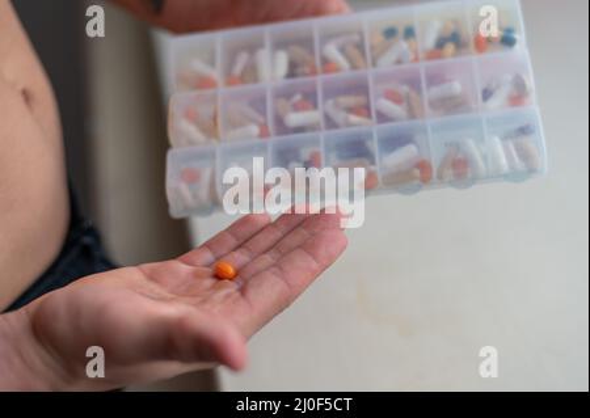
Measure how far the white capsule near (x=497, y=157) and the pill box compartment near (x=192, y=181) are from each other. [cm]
16.2 cm.

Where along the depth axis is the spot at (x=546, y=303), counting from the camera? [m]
0.588 m.

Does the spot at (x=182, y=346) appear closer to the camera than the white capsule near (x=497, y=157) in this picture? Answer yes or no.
Yes.

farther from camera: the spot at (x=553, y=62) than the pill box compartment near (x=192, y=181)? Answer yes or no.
Yes.

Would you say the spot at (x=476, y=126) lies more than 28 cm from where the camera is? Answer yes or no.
Yes.

